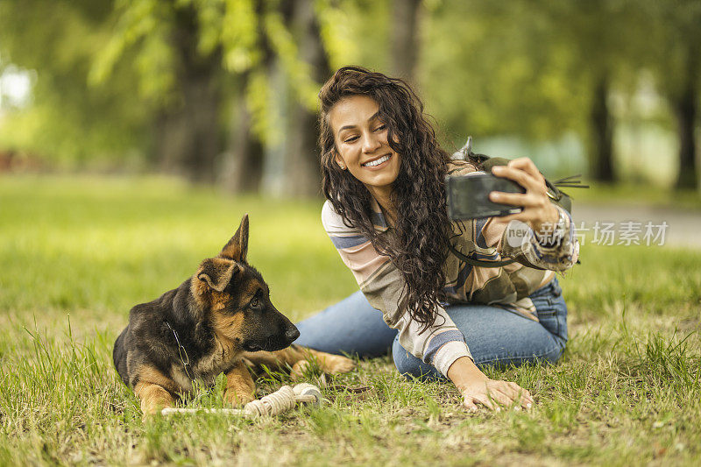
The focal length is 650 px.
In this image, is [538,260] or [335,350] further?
[335,350]

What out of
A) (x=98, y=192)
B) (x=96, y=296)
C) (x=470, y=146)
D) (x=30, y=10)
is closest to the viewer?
(x=470, y=146)

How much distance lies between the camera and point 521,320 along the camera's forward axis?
3840 millimetres

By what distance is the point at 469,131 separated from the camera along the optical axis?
35.5m

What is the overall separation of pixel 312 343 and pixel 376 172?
1.58 meters

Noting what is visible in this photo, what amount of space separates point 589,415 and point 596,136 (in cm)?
2512

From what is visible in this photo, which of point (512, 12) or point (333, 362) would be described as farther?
point (512, 12)

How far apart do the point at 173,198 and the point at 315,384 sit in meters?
14.9

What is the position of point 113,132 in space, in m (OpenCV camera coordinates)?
(-10.98, -4.67, 30.27)

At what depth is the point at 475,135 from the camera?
36812mm

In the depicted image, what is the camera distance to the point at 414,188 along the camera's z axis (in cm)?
332

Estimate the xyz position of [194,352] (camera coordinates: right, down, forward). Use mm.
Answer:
(-823, 631, 3457)

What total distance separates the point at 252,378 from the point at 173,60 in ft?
55.4

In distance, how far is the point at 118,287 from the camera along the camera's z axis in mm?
6312

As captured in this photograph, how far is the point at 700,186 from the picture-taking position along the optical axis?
22609 mm

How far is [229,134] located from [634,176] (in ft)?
75.3

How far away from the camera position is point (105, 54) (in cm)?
850

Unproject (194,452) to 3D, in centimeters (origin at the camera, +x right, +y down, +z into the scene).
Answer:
(-65, 90, 270)

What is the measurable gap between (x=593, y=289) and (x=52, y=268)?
5544 mm

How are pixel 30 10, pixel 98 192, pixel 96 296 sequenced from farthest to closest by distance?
pixel 98 192, pixel 30 10, pixel 96 296

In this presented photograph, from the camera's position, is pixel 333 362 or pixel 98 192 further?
pixel 98 192

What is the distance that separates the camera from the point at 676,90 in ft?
62.9

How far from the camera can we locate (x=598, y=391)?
3291 millimetres
